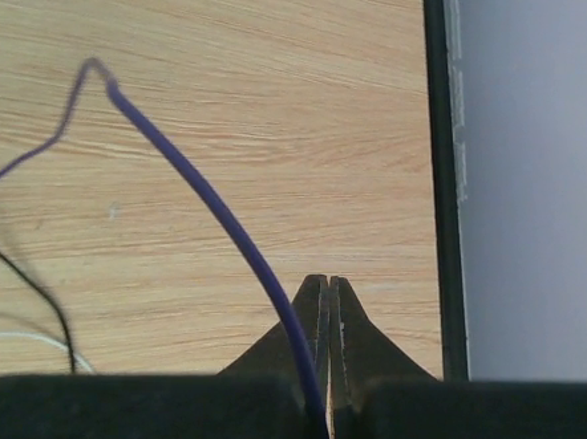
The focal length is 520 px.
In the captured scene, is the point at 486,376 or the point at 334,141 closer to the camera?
the point at 334,141

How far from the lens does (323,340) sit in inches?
3.72

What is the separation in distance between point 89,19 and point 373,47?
0.622 ft

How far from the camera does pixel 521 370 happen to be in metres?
0.424

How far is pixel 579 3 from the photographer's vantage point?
36.5cm

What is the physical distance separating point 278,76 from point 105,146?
0.384 ft

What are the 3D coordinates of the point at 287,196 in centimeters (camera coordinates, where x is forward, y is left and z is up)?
(34.1, 0.3, 1.5)

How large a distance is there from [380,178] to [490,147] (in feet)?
0.444

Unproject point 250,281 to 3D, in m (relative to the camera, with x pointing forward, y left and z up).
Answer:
(0.326, 0.026, -0.039)

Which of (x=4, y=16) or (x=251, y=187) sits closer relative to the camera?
(x=4, y=16)

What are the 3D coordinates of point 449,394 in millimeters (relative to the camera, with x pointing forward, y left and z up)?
(32, -10, -11)

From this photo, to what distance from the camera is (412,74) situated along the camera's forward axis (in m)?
0.393

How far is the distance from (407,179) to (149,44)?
0.197m

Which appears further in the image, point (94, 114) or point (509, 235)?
point (509, 235)

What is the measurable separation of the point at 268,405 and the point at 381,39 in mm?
378

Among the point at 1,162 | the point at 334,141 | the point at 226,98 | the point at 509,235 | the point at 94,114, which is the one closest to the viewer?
the point at 1,162

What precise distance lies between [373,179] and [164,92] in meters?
0.153

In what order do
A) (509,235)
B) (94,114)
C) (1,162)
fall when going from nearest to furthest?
(1,162)
(94,114)
(509,235)

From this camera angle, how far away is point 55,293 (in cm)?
27.9

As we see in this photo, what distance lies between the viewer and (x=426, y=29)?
0.429 metres

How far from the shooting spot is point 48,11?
0.937ft

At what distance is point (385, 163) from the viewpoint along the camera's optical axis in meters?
0.377

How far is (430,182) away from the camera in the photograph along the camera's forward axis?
396 millimetres
